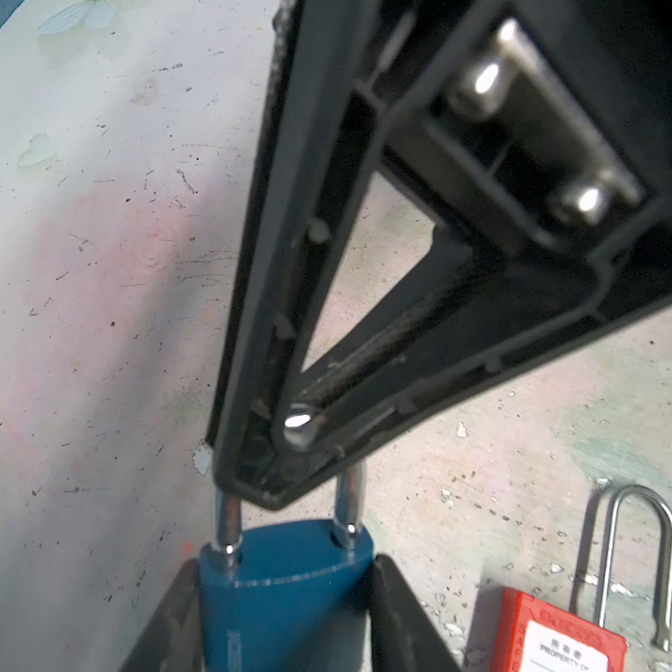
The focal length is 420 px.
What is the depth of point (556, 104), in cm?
4.6
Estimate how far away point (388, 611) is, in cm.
7.4
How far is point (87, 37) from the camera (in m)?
0.403
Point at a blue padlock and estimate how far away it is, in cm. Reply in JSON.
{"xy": [281, 576], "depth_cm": 8.2}
